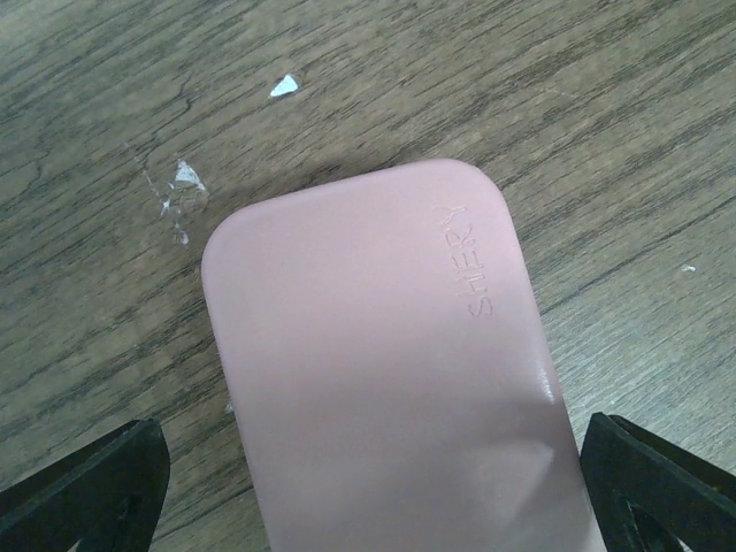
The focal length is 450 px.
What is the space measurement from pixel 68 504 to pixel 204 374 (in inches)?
2.26

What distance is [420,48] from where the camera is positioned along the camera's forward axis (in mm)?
129

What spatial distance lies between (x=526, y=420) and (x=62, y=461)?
85 millimetres

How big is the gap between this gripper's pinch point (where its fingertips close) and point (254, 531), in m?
0.054

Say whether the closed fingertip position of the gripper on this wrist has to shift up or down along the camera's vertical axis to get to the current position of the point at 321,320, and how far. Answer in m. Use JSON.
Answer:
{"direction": "up", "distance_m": 0.026}

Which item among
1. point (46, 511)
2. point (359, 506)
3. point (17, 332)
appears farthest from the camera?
point (17, 332)

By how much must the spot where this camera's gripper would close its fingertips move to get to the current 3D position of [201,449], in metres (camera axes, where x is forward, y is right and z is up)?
(0.027, -0.047, -0.011)

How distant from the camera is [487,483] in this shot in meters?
0.091

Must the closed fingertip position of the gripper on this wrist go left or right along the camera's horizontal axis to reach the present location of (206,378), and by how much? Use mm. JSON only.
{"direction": "left", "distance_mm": 46}

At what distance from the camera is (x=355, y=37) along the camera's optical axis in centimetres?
12.9

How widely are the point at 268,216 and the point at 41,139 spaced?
3.18 inches

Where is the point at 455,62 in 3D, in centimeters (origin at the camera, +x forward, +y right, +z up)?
(12.9, 2.4, 6.3)

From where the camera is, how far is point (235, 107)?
0.127m

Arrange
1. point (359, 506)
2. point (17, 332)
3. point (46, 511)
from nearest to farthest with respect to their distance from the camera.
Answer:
point (46, 511) < point (359, 506) < point (17, 332)

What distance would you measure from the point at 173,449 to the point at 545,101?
5.64 inches

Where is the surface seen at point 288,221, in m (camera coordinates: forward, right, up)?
(0.095, -0.018, 0.012)

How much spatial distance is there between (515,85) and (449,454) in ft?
0.337

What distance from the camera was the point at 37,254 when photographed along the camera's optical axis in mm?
123

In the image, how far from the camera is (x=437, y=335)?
0.306 feet

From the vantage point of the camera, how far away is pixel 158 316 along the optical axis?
0.123m

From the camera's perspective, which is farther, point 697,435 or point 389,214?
point 697,435

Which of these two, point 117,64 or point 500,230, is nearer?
point 500,230

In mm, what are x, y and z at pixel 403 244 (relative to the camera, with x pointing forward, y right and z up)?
(95, 6, 7)

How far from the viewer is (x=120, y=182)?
12.5cm

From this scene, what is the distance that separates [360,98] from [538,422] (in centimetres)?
9.6

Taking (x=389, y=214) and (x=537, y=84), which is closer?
(x=389, y=214)

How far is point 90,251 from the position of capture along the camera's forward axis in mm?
124
